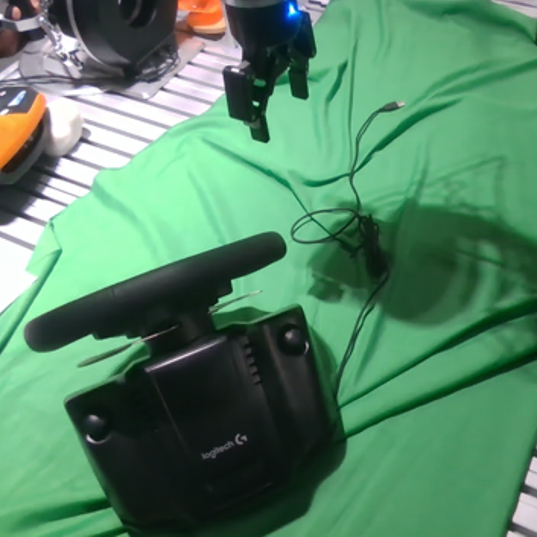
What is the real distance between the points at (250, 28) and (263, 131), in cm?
12.2
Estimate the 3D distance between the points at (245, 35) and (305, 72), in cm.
12.5
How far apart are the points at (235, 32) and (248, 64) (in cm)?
3.5
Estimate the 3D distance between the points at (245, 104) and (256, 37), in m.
0.070
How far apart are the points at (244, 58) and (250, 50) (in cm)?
1.3
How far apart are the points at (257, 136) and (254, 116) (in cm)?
3.7
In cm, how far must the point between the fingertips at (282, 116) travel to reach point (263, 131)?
5.2
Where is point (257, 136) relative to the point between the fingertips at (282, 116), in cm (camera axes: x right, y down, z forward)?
-2.2, 3.2, -4.3
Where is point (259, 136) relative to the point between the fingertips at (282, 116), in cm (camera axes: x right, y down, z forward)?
-2.0, 3.2, -4.4
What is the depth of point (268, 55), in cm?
75.4
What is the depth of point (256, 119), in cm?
77.8
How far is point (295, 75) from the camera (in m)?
0.843
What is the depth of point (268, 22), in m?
0.711
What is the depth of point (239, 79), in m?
0.728
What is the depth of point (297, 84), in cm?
85.2
